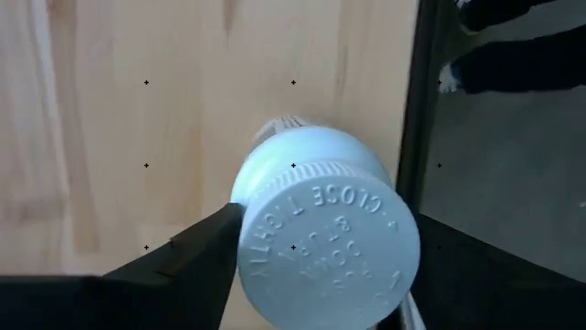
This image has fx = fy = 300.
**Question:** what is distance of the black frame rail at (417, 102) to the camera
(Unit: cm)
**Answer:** Approximately 20.7 cm

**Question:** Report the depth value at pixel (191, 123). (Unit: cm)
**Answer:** Approximately 19.4 cm

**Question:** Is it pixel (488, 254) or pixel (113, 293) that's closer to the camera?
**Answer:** Pixel (113, 293)

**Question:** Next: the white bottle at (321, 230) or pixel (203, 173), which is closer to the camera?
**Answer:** The white bottle at (321, 230)

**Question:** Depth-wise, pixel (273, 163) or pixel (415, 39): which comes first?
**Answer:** Pixel (273, 163)

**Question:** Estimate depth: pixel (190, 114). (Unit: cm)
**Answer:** Approximately 19.3 cm

